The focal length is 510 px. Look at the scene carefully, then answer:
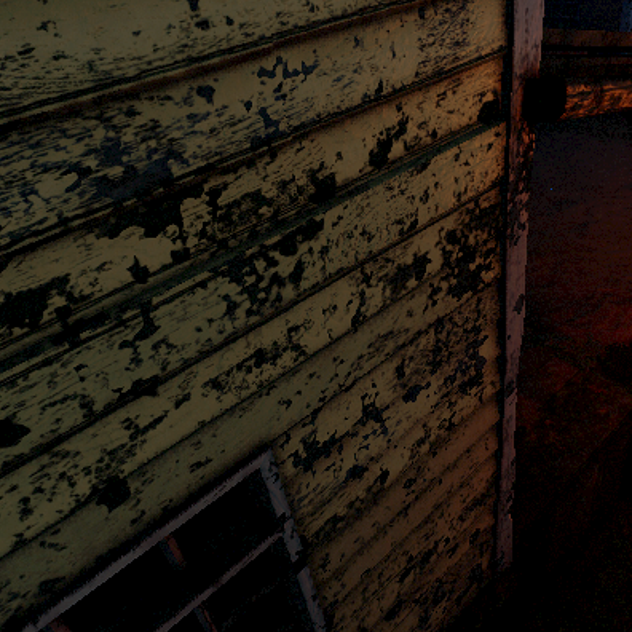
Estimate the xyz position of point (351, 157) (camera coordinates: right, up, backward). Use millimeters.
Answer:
(99, 443, -1376)

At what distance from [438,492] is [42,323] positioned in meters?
2.01

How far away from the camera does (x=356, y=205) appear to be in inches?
56.3

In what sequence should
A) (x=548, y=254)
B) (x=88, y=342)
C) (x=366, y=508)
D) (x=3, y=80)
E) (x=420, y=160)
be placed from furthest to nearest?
(x=548, y=254) → (x=366, y=508) → (x=420, y=160) → (x=88, y=342) → (x=3, y=80)

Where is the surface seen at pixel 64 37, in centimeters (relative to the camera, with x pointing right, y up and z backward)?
(-44, 49, -85)

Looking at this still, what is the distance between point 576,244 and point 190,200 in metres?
8.37

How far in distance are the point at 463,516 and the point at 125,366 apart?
2.23 metres

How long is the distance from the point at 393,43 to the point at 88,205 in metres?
0.89

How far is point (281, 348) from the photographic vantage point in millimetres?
1482

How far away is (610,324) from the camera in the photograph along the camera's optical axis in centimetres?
664

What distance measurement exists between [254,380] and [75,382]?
0.49 metres

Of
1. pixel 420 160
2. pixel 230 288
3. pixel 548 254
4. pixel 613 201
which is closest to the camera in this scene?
pixel 230 288

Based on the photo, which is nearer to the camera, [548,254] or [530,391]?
[530,391]

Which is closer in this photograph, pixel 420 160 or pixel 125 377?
pixel 125 377

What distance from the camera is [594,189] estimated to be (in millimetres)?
9536

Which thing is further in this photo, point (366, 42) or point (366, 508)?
point (366, 508)

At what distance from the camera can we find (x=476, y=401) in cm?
238

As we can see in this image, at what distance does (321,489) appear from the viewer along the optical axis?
6.17ft

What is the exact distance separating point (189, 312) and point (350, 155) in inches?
23.8

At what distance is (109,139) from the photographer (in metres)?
0.97

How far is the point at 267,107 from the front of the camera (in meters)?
1.14

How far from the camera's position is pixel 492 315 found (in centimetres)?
217

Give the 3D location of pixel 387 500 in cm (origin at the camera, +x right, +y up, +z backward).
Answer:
(29, -76, -222)
